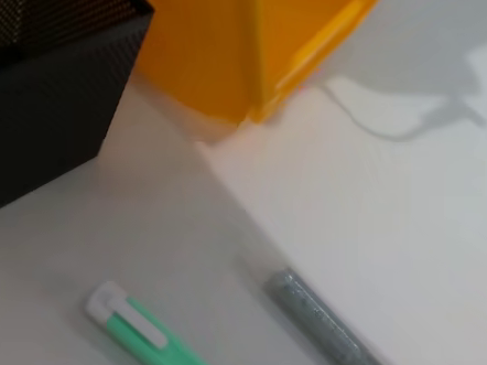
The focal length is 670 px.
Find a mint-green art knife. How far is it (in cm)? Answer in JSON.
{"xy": [133, 328], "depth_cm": 27.7}
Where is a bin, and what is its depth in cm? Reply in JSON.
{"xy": [21, 24], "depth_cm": 31.5}
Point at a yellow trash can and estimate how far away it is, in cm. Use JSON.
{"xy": [253, 4], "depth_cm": 27.2}
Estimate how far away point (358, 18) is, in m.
0.384
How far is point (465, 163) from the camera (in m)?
0.420
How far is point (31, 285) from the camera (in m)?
0.282
